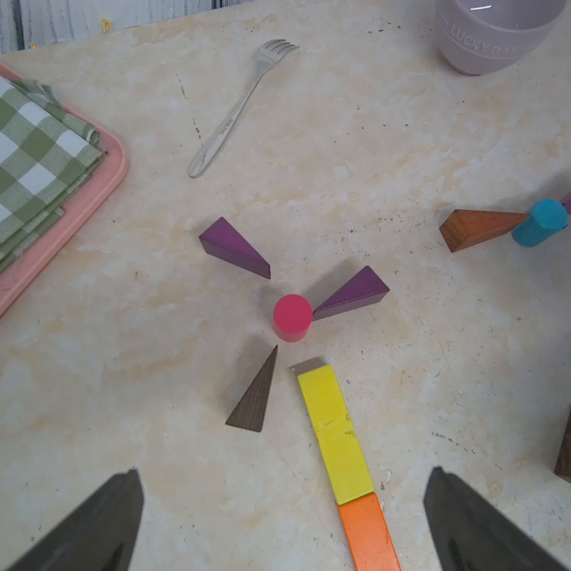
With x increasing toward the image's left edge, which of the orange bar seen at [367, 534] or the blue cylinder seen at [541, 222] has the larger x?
the orange bar

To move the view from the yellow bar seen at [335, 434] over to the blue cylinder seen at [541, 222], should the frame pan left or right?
right

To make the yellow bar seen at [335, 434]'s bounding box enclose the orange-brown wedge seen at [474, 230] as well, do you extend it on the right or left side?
right

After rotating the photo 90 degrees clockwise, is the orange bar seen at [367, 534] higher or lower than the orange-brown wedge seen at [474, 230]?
higher

